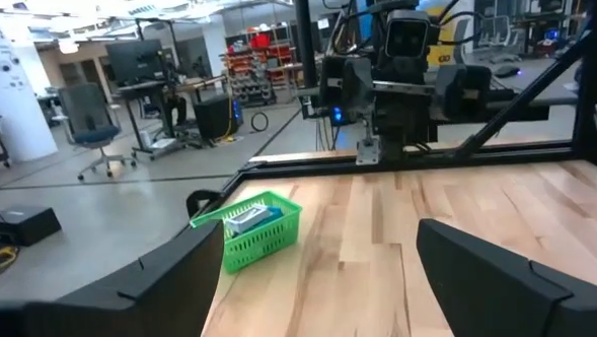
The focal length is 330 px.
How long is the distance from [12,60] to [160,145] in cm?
238.8

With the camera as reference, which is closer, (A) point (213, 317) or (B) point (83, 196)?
(A) point (213, 317)

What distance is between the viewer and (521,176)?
0.618 m

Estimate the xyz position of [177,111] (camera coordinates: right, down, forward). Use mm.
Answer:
(-1785, -846, 4822)

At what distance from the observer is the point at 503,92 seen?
88.2cm

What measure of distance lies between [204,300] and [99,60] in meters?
5.972

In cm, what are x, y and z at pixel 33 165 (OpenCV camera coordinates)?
(-396.6, -3.9, 479.2)

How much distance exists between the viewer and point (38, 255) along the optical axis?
248.4 cm

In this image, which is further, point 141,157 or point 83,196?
point 141,157

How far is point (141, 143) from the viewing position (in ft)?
14.808

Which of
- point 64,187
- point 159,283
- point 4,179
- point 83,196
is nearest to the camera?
point 159,283

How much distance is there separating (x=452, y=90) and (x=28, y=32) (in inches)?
247.49

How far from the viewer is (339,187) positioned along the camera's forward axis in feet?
2.304

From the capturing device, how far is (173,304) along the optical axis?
0.071m

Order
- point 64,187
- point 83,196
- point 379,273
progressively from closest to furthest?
point 379,273 → point 83,196 → point 64,187

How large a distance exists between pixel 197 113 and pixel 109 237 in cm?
238.2

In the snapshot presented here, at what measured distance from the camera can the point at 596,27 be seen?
0.566 m

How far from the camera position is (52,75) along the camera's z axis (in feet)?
16.218

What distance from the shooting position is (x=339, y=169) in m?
0.766

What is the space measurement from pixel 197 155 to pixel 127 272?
175.52 inches

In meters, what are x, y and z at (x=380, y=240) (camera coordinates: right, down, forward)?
(0.124, 0.109, 0.499)

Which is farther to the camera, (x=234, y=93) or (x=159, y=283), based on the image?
(x=234, y=93)

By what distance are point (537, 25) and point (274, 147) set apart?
12.309 feet
